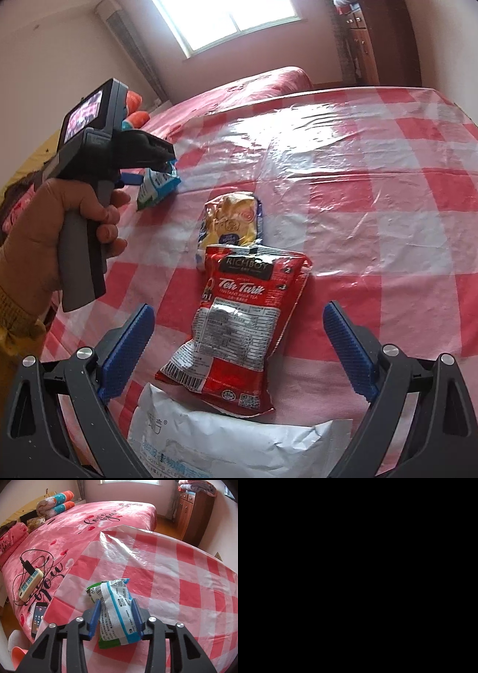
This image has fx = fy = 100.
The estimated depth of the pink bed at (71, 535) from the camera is 50 centimeters.
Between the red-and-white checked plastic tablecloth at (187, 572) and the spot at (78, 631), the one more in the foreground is the spot at (78, 631).
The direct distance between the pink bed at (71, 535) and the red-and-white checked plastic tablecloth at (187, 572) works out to 61 centimeters.
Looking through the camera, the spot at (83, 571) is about 19 centimeters away.
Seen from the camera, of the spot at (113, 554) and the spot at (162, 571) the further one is the spot at (113, 554).
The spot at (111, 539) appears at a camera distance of 24 centimeters.
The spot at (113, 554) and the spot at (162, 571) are 11 centimeters apart.
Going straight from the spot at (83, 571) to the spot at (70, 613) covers 9 centimeters.
